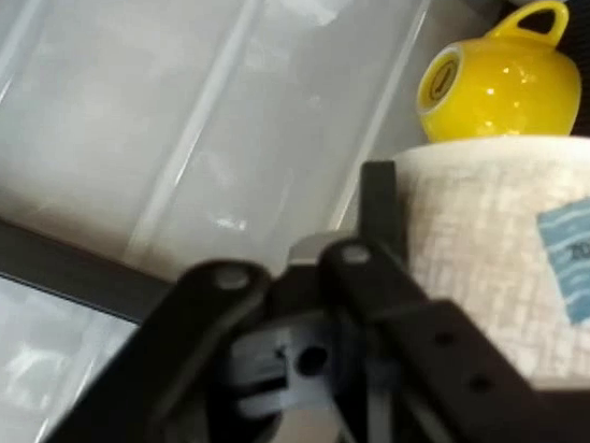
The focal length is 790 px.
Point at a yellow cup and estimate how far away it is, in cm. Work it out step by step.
Position in the image: (500, 83)
Edge pixels: (425, 74), (574, 66)
Size in pixels = √((574 - 425)² + (74 - 66)²) = 149 px
True size ≈ 8.2 cm
Distance from the camera = focal length · true size / size in pixels = 790 · 8.2 / 149 = 43.5 cm
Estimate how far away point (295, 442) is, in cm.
46.5
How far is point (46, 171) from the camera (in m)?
0.418
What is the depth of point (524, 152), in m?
0.154
